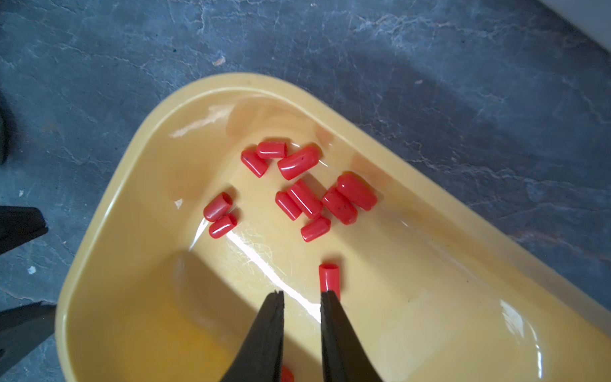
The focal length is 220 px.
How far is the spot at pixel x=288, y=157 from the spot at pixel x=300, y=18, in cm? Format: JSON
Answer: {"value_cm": 8}
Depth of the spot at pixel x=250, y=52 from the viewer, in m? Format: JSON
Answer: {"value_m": 0.14}
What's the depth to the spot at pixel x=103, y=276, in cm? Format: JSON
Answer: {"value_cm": 10}
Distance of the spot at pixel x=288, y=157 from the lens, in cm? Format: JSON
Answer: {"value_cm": 14}
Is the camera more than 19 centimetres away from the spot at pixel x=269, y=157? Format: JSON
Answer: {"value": false}
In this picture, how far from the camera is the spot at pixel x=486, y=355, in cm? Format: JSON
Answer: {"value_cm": 14}
